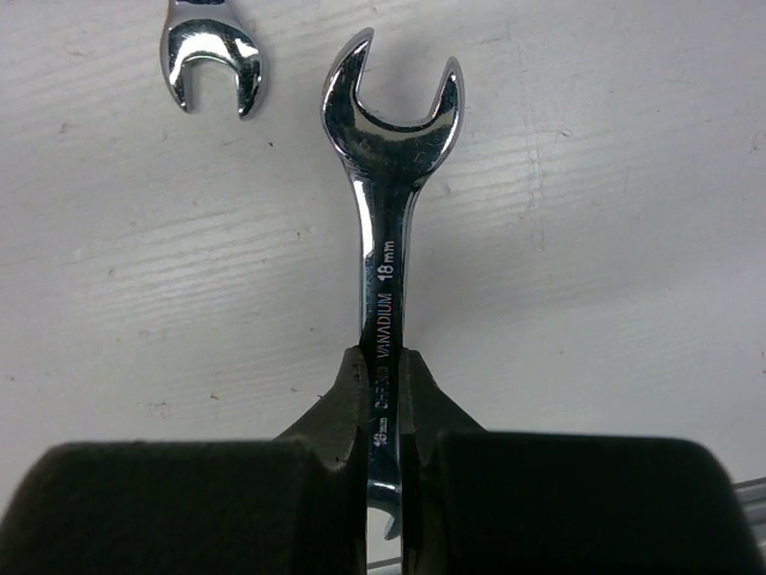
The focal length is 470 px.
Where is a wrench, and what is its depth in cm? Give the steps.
Location: (204, 29)
Opposite edges: (160, 59), (265, 59)
Apparent size = 265 - 160 = 105 px
Physical size ≈ 2.9 cm
Distance from the camera = focal length · physical size / apparent size = 470 · 2.9 / 105 = 13.0 cm
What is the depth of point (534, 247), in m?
0.16
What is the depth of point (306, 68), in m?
0.14
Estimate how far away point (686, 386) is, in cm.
19.1
